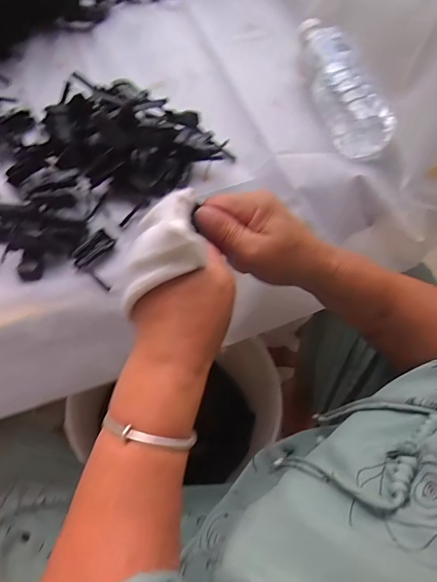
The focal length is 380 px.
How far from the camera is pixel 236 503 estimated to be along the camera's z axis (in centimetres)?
33.8

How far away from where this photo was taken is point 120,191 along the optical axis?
415 millimetres

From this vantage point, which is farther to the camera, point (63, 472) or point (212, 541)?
point (63, 472)

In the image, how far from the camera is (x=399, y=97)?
417mm

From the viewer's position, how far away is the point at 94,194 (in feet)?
1.346

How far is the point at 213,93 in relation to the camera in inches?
20.42

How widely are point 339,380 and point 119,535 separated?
306mm

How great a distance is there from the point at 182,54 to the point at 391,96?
28.4 centimetres

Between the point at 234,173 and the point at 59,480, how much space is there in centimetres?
39.0

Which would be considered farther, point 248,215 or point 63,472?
point 63,472

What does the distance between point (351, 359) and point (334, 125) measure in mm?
286

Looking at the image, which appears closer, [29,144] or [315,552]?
[315,552]

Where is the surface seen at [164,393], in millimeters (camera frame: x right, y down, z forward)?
(-32, 61, 227)

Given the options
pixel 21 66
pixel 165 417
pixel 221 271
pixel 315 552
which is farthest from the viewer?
pixel 21 66

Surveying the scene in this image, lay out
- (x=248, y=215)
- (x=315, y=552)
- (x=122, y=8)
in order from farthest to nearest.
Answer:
(x=122, y=8)
(x=248, y=215)
(x=315, y=552)

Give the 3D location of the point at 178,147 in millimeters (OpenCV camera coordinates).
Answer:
(-44, -158, 417)

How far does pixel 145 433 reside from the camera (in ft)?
0.718

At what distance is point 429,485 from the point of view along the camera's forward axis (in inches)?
7.54

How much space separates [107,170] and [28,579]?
0.411m

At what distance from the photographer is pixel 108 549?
0.197 meters

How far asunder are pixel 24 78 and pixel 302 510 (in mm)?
572

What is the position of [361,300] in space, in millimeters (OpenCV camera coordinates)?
(121, 8, 319)

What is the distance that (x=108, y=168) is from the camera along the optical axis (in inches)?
16.36
